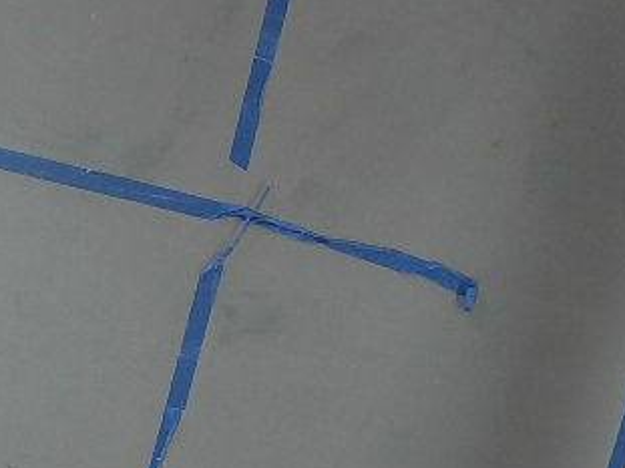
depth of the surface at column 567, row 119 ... 19.0 inches
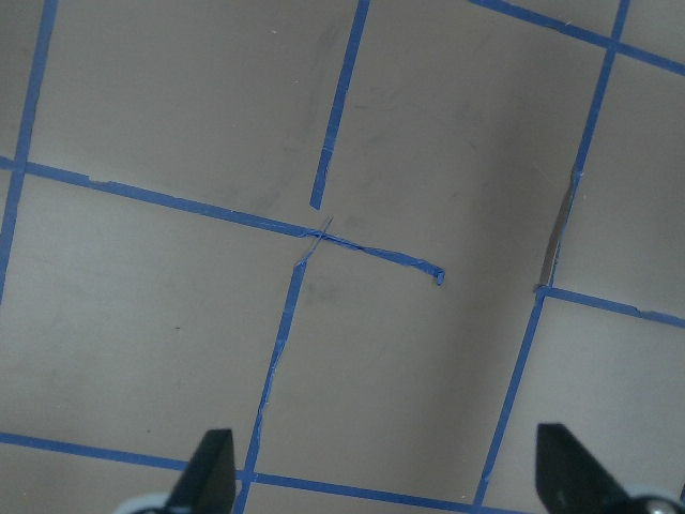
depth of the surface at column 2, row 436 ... 17.2 inches
